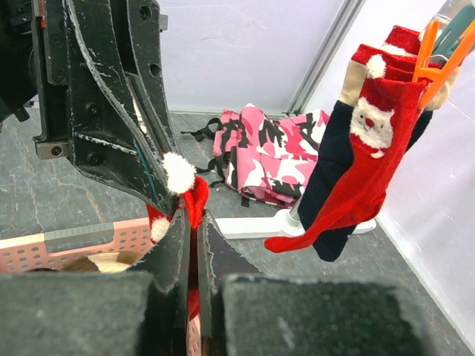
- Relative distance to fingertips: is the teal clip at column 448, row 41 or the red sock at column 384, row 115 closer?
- The red sock
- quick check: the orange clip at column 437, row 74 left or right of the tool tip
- Right
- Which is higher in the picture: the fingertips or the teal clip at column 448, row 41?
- The teal clip at column 448, row 41
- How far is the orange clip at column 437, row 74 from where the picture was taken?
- Approximately 222 mm
